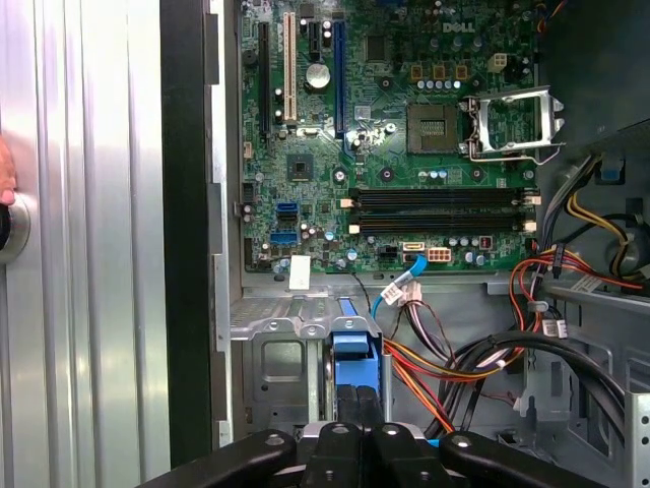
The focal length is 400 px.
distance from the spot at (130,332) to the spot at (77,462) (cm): 12.5
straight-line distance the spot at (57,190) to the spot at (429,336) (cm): 34.0
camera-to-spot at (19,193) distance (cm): 34.6
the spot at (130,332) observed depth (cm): 35.2
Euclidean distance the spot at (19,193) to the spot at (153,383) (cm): 20.3
